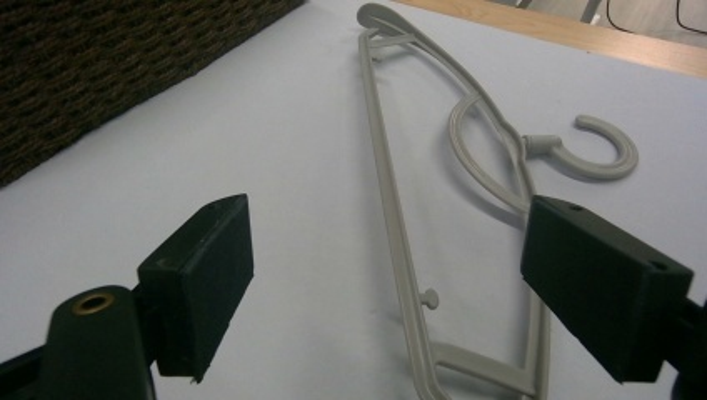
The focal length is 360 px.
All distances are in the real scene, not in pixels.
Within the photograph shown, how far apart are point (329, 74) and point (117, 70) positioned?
0.599 ft

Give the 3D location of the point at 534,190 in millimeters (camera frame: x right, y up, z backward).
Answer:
(123, 6, -245)

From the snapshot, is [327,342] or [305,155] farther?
[305,155]

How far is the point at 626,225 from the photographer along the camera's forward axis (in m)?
0.23

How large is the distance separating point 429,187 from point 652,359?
0.19 m

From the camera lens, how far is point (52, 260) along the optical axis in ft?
0.78

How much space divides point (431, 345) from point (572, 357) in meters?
0.07

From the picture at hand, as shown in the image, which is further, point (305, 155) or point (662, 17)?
point (662, 17)

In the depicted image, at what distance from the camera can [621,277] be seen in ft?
0.23

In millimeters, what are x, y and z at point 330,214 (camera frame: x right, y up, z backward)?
(-15, -10, -248)

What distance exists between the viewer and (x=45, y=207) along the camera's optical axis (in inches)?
10.43

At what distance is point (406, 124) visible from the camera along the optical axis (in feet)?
0.98

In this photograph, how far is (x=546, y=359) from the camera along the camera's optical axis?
182 millimetres

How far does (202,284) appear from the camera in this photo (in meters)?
0.07

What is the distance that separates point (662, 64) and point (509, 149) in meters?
0.23

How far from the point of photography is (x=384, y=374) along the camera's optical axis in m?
0.18
